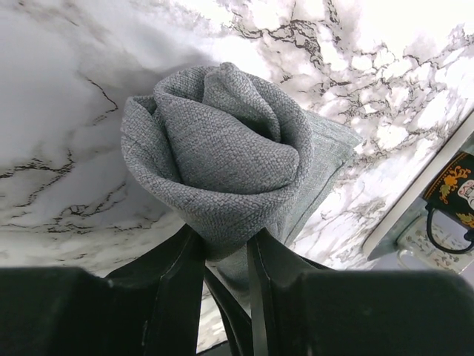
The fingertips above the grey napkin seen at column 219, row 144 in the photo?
No.

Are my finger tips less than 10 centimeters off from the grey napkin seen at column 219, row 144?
Yes.

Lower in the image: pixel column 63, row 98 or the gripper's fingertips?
The gripper's fingertips.

